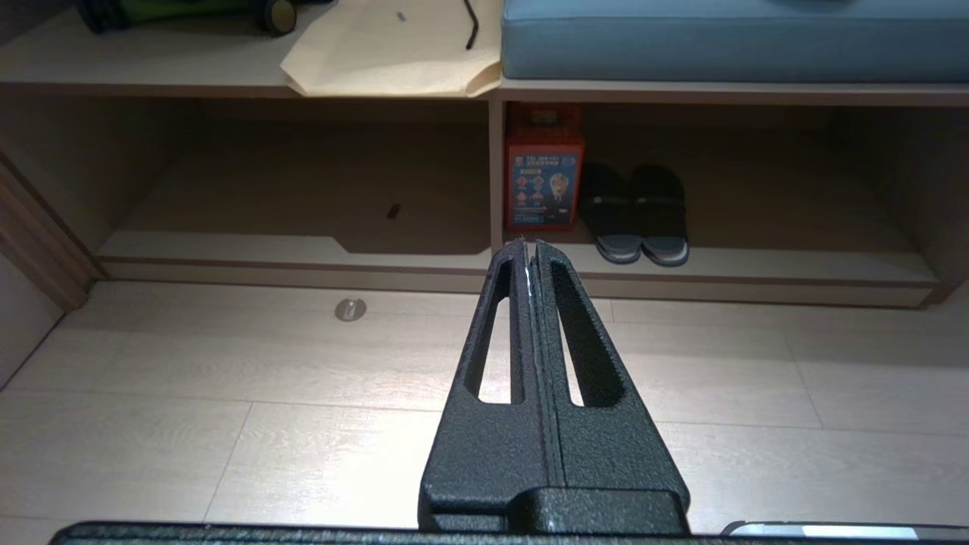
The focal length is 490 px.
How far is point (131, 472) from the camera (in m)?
0.750
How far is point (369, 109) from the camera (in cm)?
122.9
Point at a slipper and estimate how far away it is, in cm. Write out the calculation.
Position in the image: (657, 186)
Edge pixels: (635, 217), (685, 213)
Apparent size = sqrt((685 - 635)^2 + (217 - 213)^2) = 50 px
Actual size ≈ 10.0 cm
Distance = focal length * actual size / apparent size = 490 * 10.0 / 50 = 98.0 cm
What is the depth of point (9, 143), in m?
0.808
